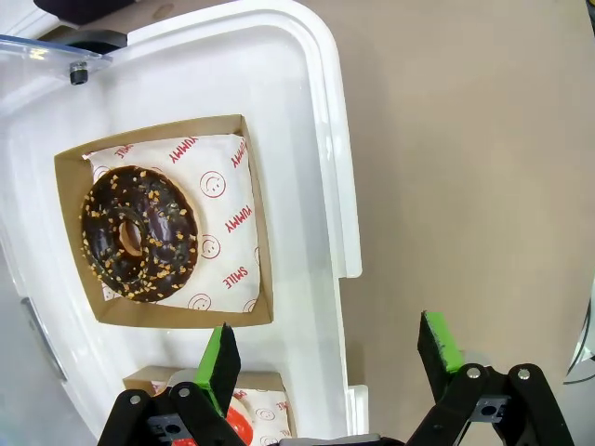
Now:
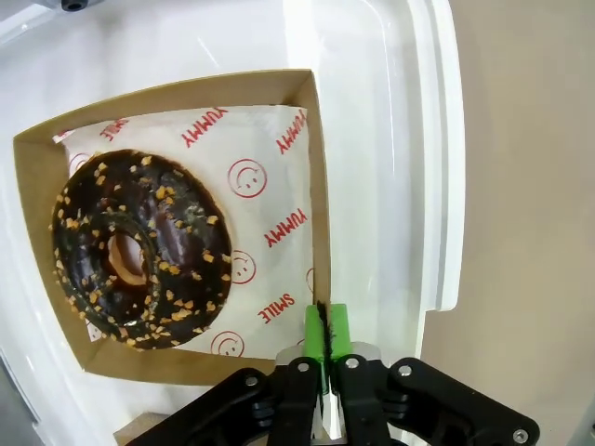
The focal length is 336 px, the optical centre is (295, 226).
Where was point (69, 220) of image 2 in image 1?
[93, 212]
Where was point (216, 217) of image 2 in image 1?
[185, 210]
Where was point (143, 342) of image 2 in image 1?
[139, 295]
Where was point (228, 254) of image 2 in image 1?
[194, 234]
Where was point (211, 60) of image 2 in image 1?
[183, 105]
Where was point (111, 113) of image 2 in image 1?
[121, 141]
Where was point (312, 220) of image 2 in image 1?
[255, 213]
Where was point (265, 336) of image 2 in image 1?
[227, 298]
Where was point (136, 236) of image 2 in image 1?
[136, 222]
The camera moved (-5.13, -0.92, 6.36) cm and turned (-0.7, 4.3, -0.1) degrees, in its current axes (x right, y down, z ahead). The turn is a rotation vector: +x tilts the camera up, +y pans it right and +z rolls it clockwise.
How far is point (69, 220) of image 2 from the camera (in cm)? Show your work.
Match in image 1: (93, 212)
Lens distortion: too large to triangulate
Depth ≈ 12.6 cm
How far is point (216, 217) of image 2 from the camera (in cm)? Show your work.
Match in image 1: (185, 210)
Lens distortion: small
With the camera's turn undone = (185, 210) rotated by (0.7, -4.3, 0.1) degrees = (156, 205)
Disparity in x = 156 - 216 = -60 px
Pixels from centre = 156 - 295 = -139 px
Depth = (focal length × move right - pixels from centre × move ahead) / disparity = (336 × (-5.13) - (-139) × 6.36) / (-60) = (-1723.68 - (-884.04)) / (-60) = -839.64 / (-60) = 14.0 cm
